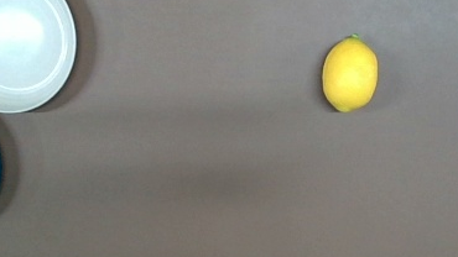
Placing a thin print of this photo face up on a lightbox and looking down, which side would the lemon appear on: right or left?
Right.
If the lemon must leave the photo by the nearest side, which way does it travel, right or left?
Right.
